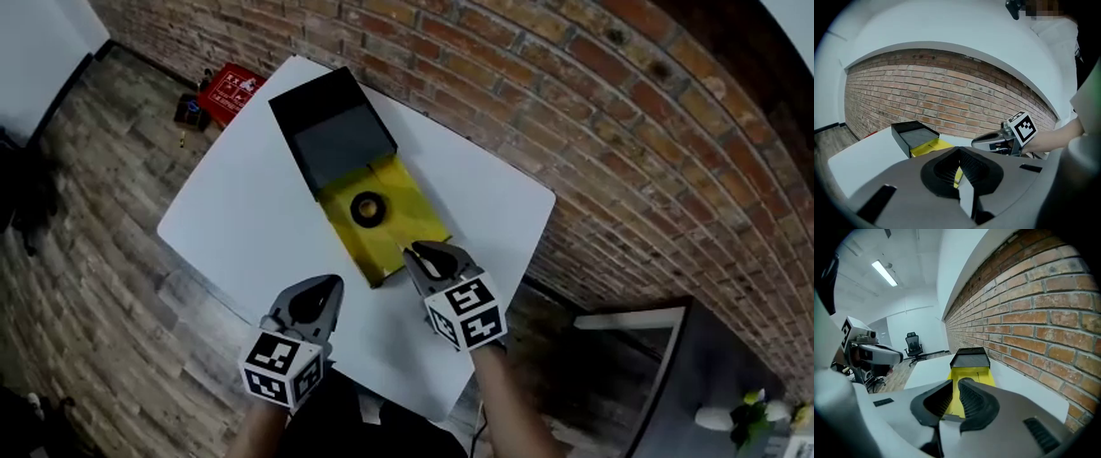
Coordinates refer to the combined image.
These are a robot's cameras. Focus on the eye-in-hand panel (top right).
I want to know how far the box seen at 926,147 is from the camera. Give it in inches. Leave out the unit.
13.3
depth of the surface at 996,150
Give it in inches. Leave out the unit.
6.3
How far back from the lens is the surface at 1014,152 in inches? Leave out the unit.
5.4
What is the distance between the surface at 1014,152 and the box seen at 926,147, measured point to point in inches? Leave out the unit.
15.4
In this picture, how far from the camera is the surface at 943,155 in inches? Leave out the unit.
3.1
What is the distance between the surface at 943,155 and the surface at 950,107, measured point to point in inches? Leave out the unit.
18.4
